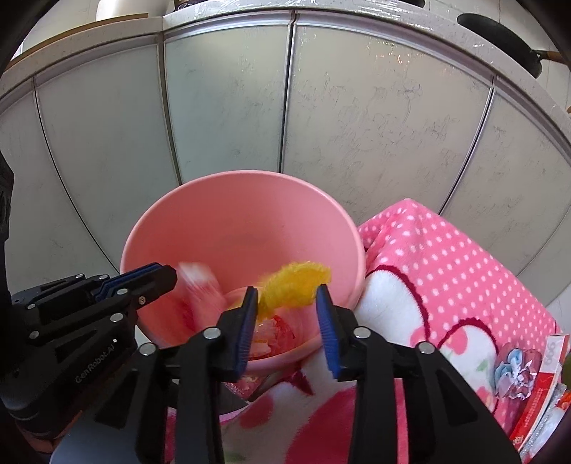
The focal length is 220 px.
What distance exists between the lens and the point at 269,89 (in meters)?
0.38

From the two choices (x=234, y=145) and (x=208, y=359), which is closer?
(x=208, y=359)

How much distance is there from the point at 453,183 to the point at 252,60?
48.9 centimetres

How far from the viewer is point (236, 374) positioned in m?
0.06

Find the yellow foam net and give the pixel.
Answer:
[296,282]

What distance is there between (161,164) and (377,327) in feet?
2.27

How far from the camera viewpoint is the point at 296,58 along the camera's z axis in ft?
1.04

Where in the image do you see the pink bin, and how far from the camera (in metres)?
[200, 200], 0.251 metres

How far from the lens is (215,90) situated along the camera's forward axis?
1.369ft

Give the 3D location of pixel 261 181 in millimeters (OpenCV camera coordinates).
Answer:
(-30, -65, 260)

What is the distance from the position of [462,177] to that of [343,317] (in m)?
0.44

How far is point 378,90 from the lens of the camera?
0.31 meters

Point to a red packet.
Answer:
(542, 389)

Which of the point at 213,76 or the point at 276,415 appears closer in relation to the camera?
the point at 276,415

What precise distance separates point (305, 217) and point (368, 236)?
10.7cm

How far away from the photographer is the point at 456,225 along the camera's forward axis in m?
0.40

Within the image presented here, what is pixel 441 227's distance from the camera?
0.21 m

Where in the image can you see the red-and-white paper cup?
(200, 286)

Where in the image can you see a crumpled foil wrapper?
(514,371)

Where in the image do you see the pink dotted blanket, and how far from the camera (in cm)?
[446,257], 18.7 cm

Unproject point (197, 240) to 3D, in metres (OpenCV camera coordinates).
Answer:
(-0.118, 0.007, 0.275)

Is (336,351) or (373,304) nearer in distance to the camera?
(336,351)

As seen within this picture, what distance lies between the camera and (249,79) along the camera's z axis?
0.38 meters
